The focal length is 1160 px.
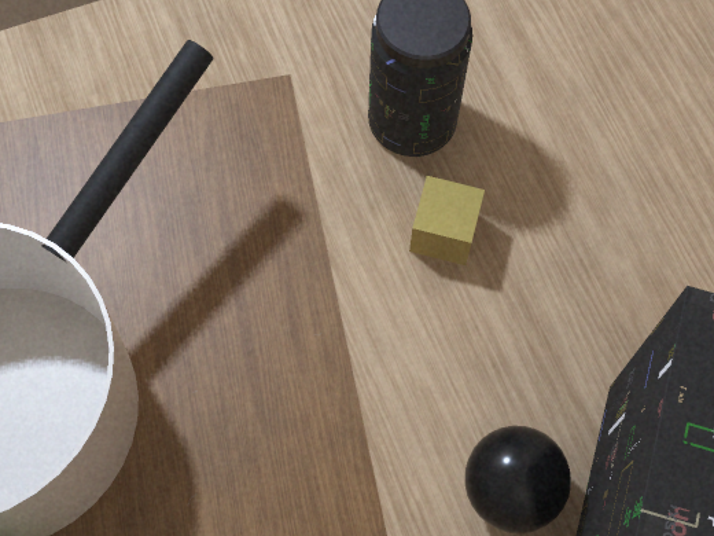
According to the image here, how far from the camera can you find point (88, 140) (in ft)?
3.05

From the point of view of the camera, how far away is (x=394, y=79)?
32.32 inches

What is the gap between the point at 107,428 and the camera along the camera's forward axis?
2.488ft

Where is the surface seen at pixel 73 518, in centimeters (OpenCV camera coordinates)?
(-19.6, 17.3, 81.4)

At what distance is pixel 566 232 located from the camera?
35.61 inches

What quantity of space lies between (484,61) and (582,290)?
215 millimetres

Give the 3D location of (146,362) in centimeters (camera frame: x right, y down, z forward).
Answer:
(-15.5, 6.9, 86.2)

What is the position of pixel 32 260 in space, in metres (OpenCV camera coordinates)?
(-0.227, -0.005, 0.820)

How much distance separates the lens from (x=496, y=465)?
0.77 meters

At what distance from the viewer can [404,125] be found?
87.6 centimetres

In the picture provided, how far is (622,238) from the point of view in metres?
0.90

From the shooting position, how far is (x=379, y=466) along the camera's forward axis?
0.84 meters

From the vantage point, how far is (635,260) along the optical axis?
897 millimetres
